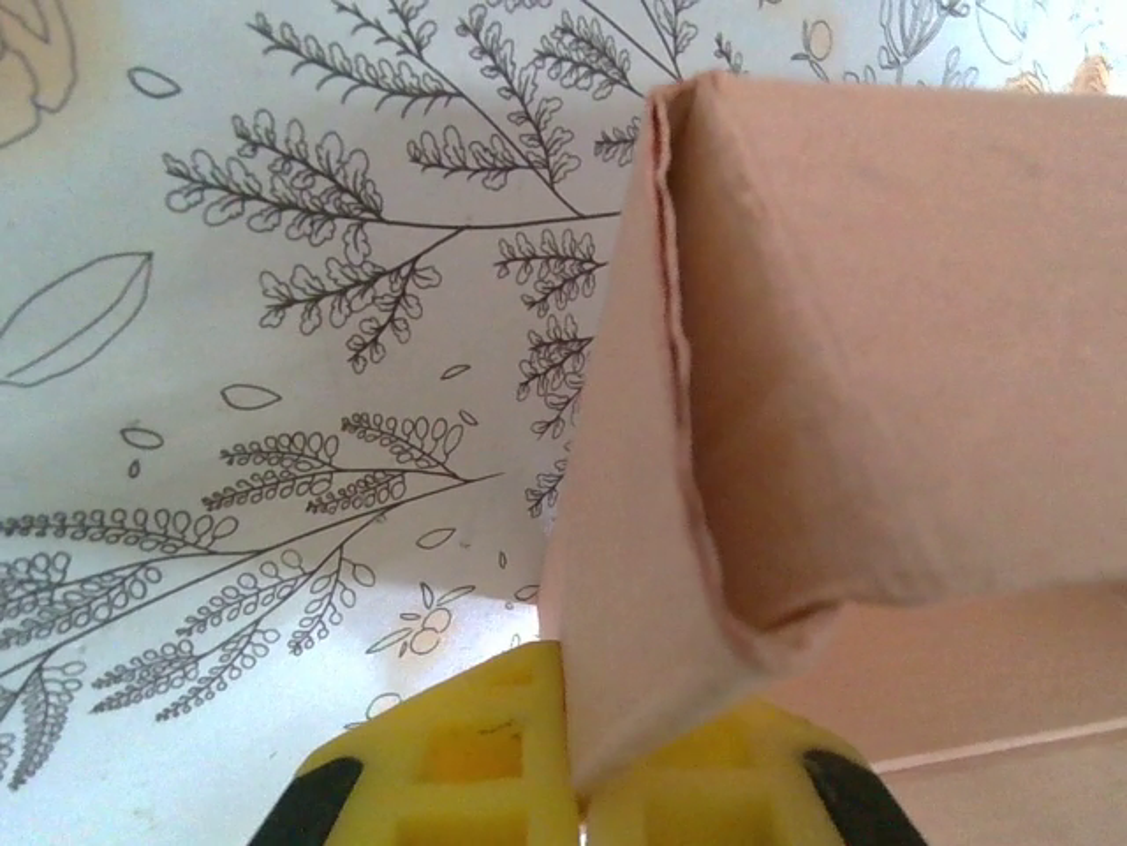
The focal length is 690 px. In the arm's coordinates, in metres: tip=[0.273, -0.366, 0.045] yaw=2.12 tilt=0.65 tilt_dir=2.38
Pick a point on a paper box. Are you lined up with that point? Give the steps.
Paper box: pixel (846, 355)
Where the gripper would land if lowered vertically: (473, 582)
Gap right in the image ≈ 0.004 m
Gap up in the image ≈ 0.049 m
Image right, in the arm's axes = (cos(yaw), sin(yaw)) = (cos(2.12), sin(2.12)) = (-0.522, 0.853)
Image up, in the arm's axes = (-sin(yaw), cos(yaw)) = (-0.853, -0.522)
Move = gap right × image right + gap up × image up = 0.004 × (-0.522, 0.853) + 0.049 × (-0.853, -0.522) = (-0.044, -0.022) m
Goal = tip + move = (0.273, -0.366) + (-0.044, -0.022) = (0.229, -0.388) m
Distance to move = √((-0.044)² + (-0.022)²) = 0.049 m
Lined up (within 0.02 m)? 0.049 ≥ 0.02, so no
